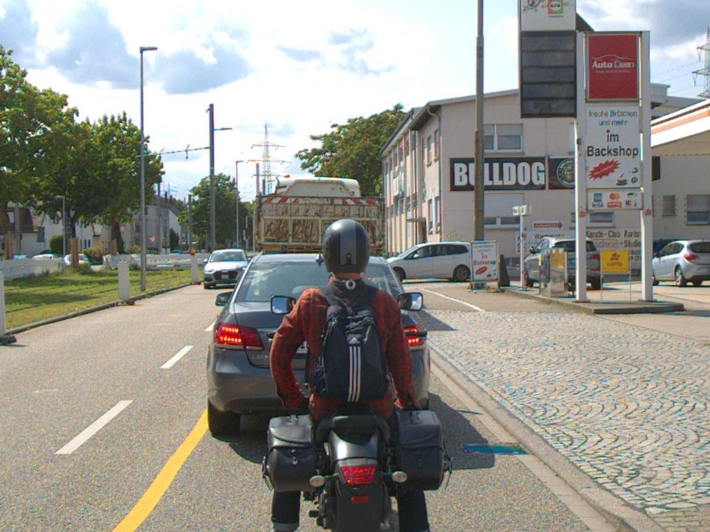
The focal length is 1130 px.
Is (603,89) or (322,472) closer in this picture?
(322,472)

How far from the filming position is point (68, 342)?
18.8 metres

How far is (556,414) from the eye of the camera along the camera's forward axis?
10.5 m

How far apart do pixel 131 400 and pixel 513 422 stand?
3956 mm

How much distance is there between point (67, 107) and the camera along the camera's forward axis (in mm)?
62901

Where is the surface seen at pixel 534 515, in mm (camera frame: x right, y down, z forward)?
(1061, 1408, 6718)

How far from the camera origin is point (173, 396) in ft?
38.5

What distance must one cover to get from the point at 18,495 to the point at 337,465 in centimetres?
278

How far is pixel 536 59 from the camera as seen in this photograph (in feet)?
86.0

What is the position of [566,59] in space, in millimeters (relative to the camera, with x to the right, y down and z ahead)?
(4908, -4581, 26242)

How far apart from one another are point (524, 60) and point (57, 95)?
135 ft

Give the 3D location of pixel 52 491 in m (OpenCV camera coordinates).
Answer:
(-1.92, 1.37, 7.18)

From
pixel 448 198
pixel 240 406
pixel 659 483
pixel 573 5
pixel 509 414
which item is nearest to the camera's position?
pixel 659 483

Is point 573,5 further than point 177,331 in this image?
Yes

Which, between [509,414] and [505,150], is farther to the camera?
[505,150]

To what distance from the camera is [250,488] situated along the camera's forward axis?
7.26 metres

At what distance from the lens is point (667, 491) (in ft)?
23.1

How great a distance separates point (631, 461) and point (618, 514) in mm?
1498

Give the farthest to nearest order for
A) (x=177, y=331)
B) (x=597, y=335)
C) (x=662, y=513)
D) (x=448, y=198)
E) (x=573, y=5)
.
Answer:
(x=448, y=198) → (x=573, y=5) → (x=177, y=331) → (x=597, y=335) → (x=662, y=513)

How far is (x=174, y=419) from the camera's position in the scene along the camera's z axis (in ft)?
33.5

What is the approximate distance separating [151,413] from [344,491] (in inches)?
241

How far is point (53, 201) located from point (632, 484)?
231 feet

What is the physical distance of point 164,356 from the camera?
52.4 feet
